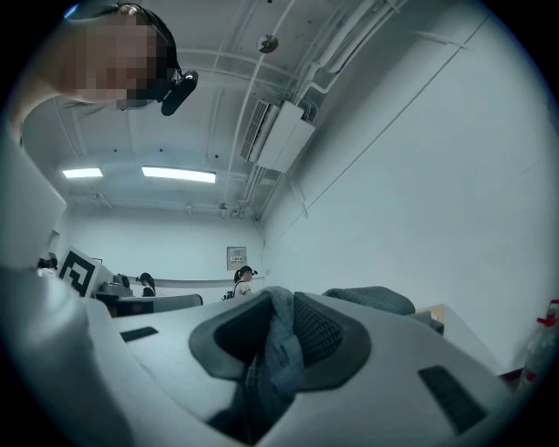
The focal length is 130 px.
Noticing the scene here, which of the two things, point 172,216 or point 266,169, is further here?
point 172,216

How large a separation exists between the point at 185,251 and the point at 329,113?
3734 mm

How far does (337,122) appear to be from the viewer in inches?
53.90

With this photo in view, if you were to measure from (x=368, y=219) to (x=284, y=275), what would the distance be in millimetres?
1760

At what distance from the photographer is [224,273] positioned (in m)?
2.76

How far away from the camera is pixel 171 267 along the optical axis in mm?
2282

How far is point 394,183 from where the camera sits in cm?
84.3

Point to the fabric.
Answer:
(274, 349)

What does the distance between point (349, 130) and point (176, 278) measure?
3854mm

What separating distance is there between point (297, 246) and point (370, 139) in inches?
66.66

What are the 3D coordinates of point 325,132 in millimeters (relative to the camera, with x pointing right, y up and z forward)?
(628, 1335, 1588)

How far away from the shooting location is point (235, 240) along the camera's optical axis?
318.2 centimetres

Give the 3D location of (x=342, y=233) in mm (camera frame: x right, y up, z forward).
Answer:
(650, -78, 1311)

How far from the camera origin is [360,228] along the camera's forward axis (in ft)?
3.71

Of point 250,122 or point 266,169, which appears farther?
point 266,169

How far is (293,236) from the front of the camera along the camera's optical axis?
219.2 cm

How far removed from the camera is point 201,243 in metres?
2.78

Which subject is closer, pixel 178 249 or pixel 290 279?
pixel 290 279
